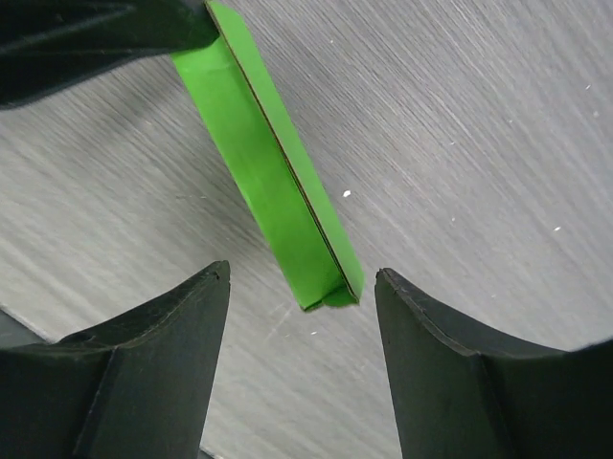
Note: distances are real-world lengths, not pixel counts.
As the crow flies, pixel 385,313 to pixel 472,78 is 20.0 centimeters.
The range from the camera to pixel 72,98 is 20.7 centimeters.
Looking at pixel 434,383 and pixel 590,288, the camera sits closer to pixel 434,383.
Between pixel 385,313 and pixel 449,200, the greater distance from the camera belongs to pixel 449,200.
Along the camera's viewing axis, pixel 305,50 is 22.9 centimeters out.
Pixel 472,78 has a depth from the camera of 25.5 centimeters.
